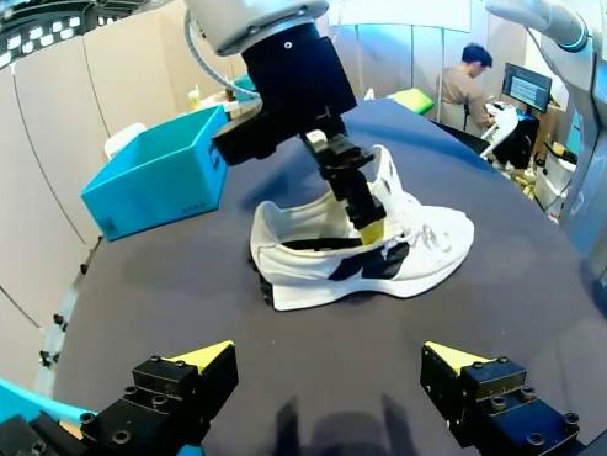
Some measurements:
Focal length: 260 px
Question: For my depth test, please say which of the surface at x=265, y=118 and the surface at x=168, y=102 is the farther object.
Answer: surface at x=168, y=102

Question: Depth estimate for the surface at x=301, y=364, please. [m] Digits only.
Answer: 0.250

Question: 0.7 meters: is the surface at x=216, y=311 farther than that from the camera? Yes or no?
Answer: no

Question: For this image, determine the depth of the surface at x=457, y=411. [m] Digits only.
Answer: 0.060

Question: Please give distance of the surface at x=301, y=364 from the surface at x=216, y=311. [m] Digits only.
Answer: 0.136

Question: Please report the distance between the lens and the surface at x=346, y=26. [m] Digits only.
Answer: 1.666

